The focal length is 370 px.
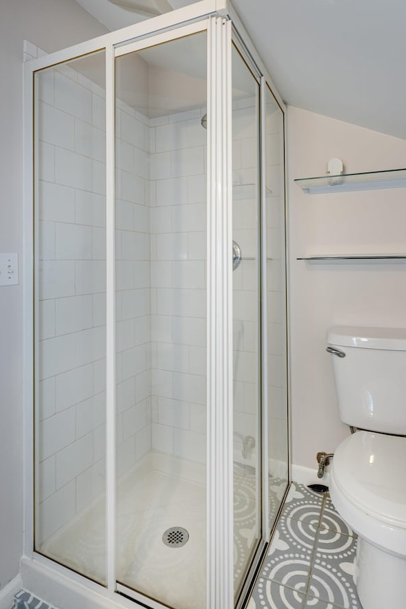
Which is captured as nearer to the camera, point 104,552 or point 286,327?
point 104,552

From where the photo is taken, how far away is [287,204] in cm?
175

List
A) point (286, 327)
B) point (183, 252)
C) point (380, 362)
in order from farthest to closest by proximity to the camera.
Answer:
point (286, 327), point (380, 362), point (183, 252)

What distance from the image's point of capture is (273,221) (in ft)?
5.03

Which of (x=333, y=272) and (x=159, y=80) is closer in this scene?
(x=159, y=80)

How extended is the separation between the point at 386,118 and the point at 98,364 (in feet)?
4.64

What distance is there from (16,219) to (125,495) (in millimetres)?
1029

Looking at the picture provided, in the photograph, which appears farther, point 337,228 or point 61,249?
point 337,228

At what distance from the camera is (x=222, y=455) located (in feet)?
3.48

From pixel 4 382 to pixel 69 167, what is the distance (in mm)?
792

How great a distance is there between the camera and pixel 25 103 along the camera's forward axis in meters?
1.32

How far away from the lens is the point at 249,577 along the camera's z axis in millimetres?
1277

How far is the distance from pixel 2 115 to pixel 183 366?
1.03 meters

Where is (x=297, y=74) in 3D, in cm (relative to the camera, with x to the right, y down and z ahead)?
(35, -86, 138)

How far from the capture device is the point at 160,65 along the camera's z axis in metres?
1.15

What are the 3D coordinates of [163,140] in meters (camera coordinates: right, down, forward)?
(-0.13, -0.54, 1.20)

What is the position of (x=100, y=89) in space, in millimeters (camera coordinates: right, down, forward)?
(-338, -709, 1223)

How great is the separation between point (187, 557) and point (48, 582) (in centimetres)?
53

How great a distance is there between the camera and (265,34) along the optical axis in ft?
3.85

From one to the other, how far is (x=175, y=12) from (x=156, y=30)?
0.24 feet

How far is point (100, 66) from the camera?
1211 millimetres

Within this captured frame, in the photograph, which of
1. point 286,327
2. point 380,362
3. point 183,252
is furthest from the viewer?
point 286,327

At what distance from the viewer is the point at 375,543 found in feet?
3.45
